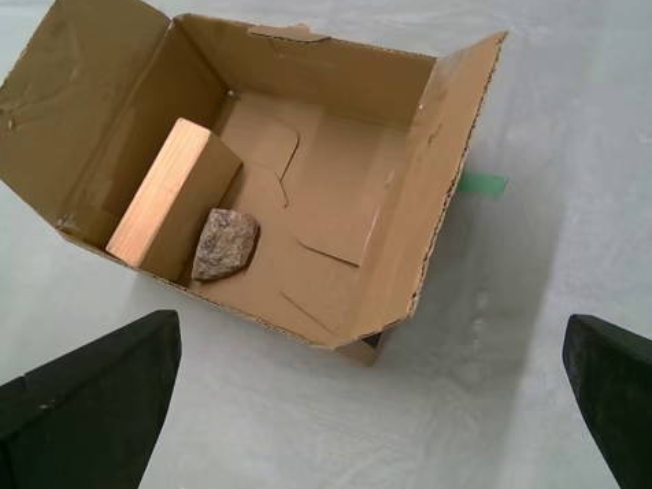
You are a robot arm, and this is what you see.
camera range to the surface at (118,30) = 39.9 cm
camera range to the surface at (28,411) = 6.4 cm
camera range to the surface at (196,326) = 44.8 cm
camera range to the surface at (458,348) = 38.6 cm
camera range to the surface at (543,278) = 38.6 cm
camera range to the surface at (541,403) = 35.8 cm
